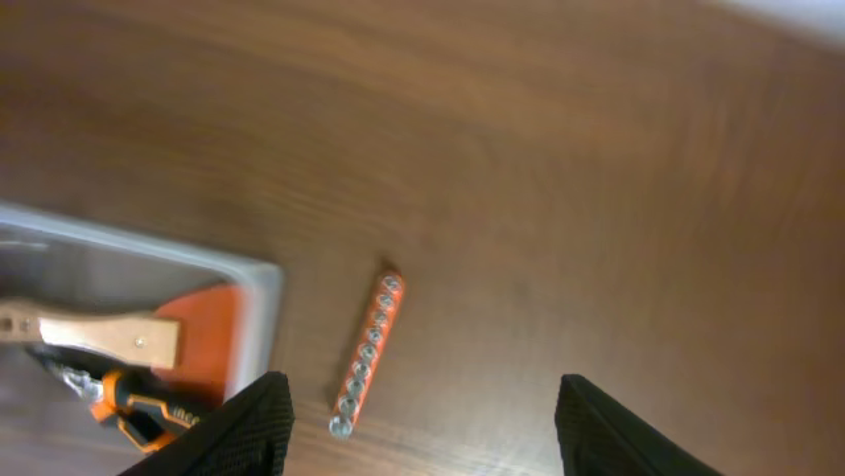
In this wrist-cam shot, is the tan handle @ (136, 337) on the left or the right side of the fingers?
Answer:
Left.
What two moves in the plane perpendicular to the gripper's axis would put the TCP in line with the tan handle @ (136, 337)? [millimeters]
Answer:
197 millimeters to the left, 116 millimeters down.
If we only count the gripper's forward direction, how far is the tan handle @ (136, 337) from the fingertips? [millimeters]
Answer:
Approximately 166 millimeters.
